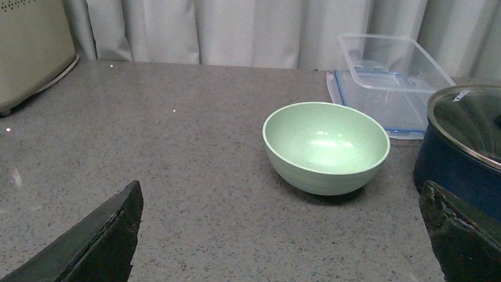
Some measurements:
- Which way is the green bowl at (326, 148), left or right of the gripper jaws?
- That's right.
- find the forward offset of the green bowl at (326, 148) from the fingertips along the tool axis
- That'd be 0.270 m.
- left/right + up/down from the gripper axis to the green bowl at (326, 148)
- Move 0.091 m right and 0.181 m down.
